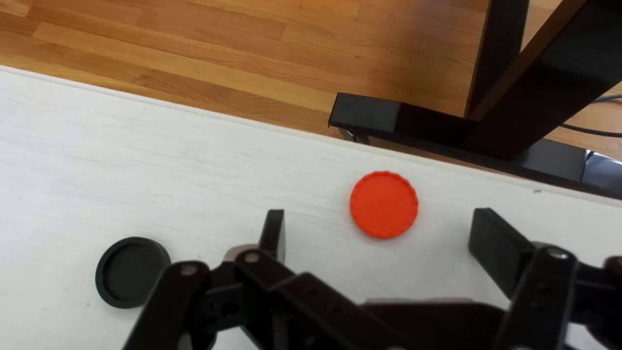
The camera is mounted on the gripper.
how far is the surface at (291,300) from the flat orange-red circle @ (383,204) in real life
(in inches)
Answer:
They're about 3.5 in apart.
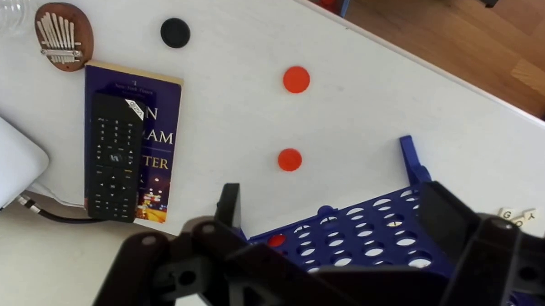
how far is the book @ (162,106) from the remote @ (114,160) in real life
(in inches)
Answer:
They're about 3.3 in apart.
